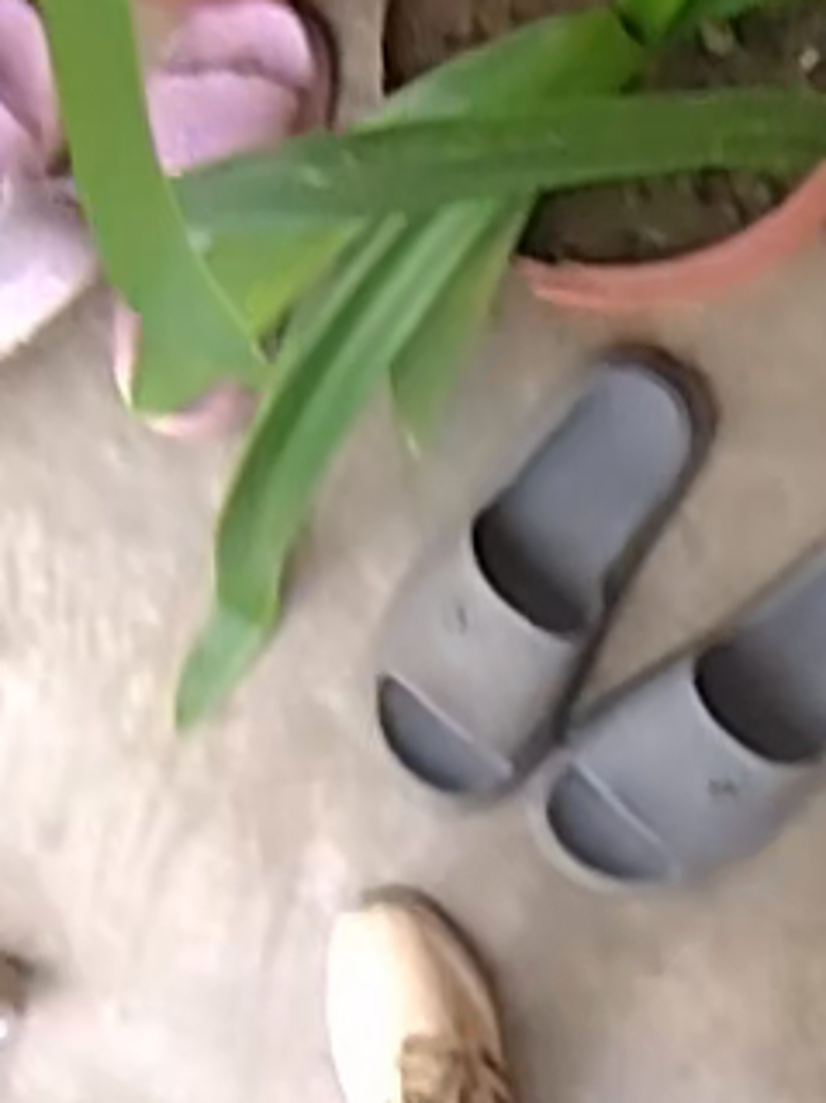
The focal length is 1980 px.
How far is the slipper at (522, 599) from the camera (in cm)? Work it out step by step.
Edge pixels: (649, 344), (419, 783)
Physical span across the view ≈ 28.1 cm
Span in the image = √((649 − 419)² + (783 − 344)²) = 496 px
Depth = focal length × physical span / span in the image = 1980 × 28.1 / 496 = 112.2 cm
